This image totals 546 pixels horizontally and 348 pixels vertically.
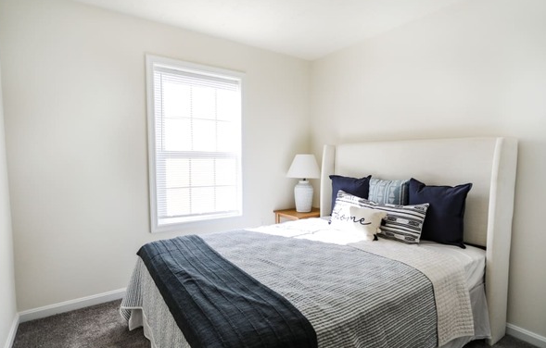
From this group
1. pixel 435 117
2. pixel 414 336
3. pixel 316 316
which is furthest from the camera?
pixel 435 117

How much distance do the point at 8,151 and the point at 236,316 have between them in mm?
2198

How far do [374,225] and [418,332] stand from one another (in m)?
0.84

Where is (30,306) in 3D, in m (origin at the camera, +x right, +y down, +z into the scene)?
(-1.87, 1.03, 2.27)

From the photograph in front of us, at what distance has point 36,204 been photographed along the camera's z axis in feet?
7.47

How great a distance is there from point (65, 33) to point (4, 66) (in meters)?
0.48

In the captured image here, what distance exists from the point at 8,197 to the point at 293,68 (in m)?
2.97

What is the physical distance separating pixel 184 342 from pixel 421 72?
263cm

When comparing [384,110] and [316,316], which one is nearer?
[316,316]

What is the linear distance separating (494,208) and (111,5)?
3.23 m

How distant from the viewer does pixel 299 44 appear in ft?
10.4

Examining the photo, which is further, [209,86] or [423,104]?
[209,86]

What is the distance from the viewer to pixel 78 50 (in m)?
2.38

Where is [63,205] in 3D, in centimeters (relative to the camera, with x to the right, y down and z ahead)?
(-167, 26, 237)

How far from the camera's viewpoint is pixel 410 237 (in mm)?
2018

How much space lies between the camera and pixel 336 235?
2.25 metres

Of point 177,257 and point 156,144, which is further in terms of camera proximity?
point 156,144

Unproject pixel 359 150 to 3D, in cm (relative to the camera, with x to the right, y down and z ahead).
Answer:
(87, -24, 291)

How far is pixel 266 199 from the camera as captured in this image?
11.2ft

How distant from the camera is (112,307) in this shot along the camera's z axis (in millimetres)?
2458

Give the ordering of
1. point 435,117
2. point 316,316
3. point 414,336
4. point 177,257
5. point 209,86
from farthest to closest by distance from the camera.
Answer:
point 209,86, point 435,117, point 177,257, point 414,336, point 316,316

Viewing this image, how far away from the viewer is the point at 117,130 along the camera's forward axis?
2560 millimetres

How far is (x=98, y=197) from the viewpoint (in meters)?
2.50
